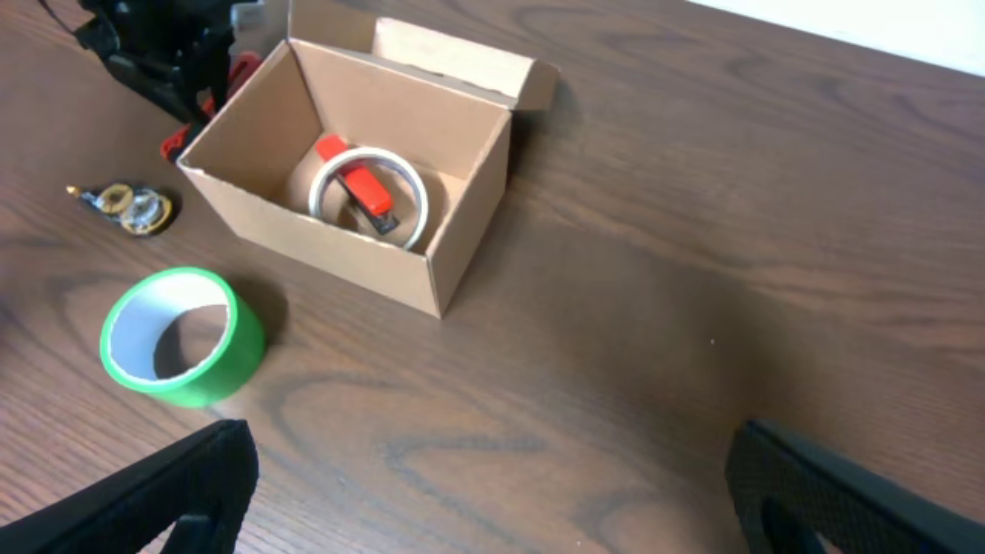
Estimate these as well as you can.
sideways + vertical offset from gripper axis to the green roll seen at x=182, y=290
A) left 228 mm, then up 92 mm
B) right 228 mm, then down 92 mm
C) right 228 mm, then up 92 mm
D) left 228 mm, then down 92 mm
D)
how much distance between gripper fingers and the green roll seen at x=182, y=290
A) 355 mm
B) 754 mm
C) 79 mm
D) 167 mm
A)
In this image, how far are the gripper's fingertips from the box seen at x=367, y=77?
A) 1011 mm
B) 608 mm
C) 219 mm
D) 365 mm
D)
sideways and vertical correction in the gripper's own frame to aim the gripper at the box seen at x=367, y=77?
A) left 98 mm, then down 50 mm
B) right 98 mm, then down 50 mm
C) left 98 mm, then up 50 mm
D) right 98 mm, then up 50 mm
C)
